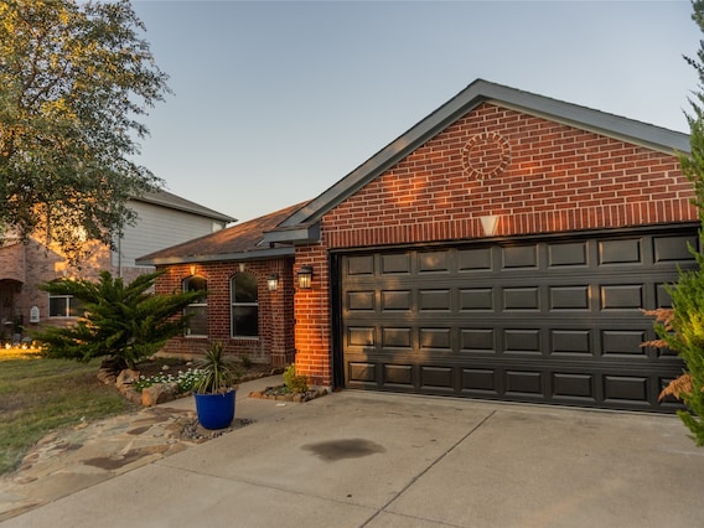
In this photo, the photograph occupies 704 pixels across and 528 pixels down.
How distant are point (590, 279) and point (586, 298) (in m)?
0.24

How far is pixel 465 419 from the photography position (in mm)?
5863

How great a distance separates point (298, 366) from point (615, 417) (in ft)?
15.2

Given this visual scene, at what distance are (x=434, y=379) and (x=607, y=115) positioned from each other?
424 cm

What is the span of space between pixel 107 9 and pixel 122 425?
6.88 m

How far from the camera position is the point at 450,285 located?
22.8 ft

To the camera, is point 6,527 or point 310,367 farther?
point 310,367

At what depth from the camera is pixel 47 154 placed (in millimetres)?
6599

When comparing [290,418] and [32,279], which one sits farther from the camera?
[32,279]

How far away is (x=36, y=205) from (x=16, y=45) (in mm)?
2378

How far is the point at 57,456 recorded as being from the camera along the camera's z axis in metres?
4.91

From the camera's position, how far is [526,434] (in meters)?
5.20

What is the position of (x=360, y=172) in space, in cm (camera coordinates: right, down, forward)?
(13, -144, 740)

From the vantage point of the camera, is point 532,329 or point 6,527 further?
point 532,329

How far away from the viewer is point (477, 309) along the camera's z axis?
22.1ft

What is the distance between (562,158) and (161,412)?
6.60 metres

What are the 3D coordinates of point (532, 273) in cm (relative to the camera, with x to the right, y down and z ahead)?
(246, 13, 642)

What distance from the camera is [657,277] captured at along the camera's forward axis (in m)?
5.73

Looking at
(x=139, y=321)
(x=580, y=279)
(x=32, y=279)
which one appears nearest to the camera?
(x=580, y=279)

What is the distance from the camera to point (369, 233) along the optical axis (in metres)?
7.37

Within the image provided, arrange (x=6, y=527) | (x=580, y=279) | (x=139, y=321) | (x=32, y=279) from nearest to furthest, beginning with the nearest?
(x=6, y=527)
(x=580, y=279)
(x=139, y=321)
(x=32, y=279)

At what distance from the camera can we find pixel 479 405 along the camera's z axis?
6.53 meters

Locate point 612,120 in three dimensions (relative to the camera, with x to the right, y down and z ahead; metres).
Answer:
(3.20, -1.76, 5.79)
